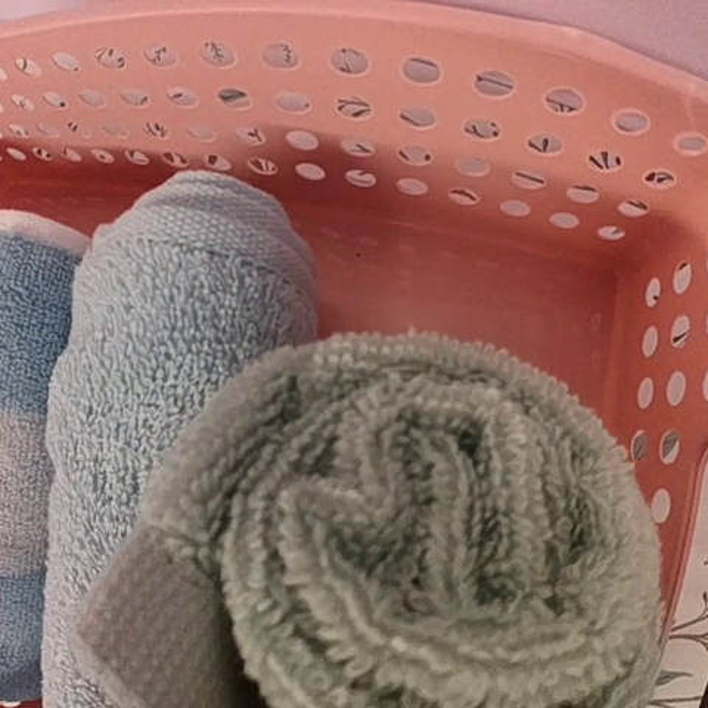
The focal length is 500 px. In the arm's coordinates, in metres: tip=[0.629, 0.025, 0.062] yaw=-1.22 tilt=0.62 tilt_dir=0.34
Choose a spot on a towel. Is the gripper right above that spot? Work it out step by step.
Towel: at (416, 530)
Where the gripper would land: (398, 607)
Error right in the image ≈ 0.002 m
Error up in the image ≈ 0.023 m
Image right, in the arm's axes = (cos(yaw), sin(yaw)) = (cos(-1.22), sin(-1.22)) = (0.344, -0.939)
Image up, in the arm's axes = (-sin(yaw), cos(yaw)) = (0.939, 0.344)
Move = error right × image right + error up × image up = 0.002 × (0.344, -0.939) + 0.023 × (0.939, 0.344) = (0.022, 0.006) m
New position = tip + move = (0.629, 0.025) + (0.022, 0.006) = (0.651, 0.031) m
Distance to move = √(0.022² + 0.006²) = 0.023 m
Lined up (within 0.02 m)? 0.023 ≥ 0.02, so no
